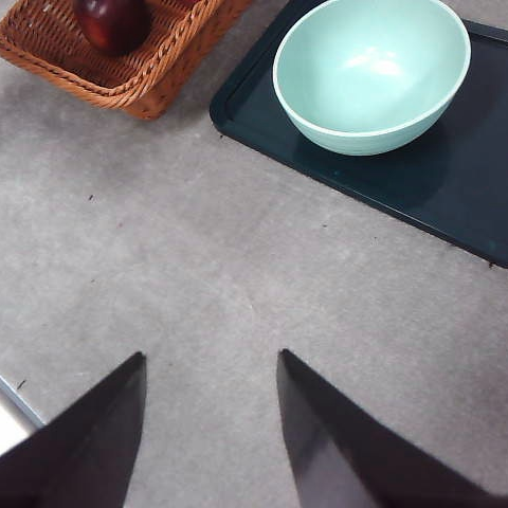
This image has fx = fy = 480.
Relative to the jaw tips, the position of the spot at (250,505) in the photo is lower.
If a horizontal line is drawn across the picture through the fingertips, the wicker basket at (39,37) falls above it.
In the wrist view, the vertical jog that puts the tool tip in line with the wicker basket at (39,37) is 0.10 meters up.
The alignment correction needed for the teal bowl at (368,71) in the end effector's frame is 0.12 meters right and 0.07 meters up.
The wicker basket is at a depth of 0.46 meters.
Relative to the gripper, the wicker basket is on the left.
